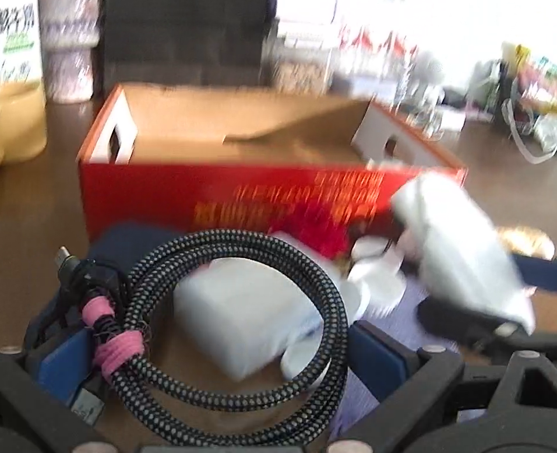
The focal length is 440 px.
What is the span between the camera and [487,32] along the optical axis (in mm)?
827

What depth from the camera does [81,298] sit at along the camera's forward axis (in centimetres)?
13.6

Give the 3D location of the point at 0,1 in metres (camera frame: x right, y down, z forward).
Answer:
(-0.390, -0.328, 0.469)

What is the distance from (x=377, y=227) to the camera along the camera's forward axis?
1.242 ft

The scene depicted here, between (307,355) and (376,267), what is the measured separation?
0.319 feet

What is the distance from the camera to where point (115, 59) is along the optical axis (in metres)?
0.624

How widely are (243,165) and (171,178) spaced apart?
0.054 metres

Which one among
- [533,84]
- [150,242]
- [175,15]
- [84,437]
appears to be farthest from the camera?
[533,84]

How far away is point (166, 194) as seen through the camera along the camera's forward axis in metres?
0.321

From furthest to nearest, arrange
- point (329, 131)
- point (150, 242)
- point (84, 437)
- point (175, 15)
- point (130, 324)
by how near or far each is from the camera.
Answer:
point (175, 15), point (329, 131), point (150, 242), point (130, 324), point (84, 437)

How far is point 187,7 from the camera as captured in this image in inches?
23.88

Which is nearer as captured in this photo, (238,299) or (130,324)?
(130,324)

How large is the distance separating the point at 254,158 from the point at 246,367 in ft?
1.044

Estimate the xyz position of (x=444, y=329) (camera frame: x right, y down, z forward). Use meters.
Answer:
(0.073, 0.044, 0.175)

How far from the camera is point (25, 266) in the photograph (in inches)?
11.45

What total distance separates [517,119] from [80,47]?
0.888m

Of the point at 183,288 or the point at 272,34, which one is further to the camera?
the point at 272,34

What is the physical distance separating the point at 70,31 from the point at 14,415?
668 mm

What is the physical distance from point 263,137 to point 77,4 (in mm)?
366

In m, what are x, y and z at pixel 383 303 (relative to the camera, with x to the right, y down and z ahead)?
(0.073, 0.052, 0.291)

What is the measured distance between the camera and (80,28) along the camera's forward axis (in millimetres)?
578

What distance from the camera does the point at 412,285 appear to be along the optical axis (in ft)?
1.068
